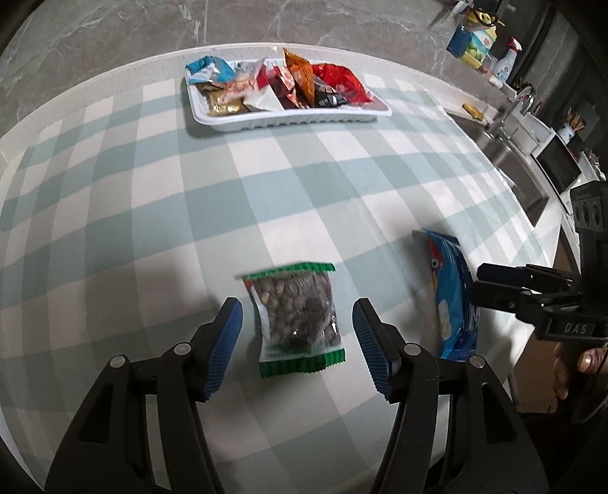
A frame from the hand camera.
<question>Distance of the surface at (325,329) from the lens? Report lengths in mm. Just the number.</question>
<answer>150</answer>
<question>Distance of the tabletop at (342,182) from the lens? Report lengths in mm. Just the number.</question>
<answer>237</answer>
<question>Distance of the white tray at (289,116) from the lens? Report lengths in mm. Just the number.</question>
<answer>244</answer>
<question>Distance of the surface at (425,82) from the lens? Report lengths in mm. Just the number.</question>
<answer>481</answer>
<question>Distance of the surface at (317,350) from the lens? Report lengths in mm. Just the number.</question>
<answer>142</answer>
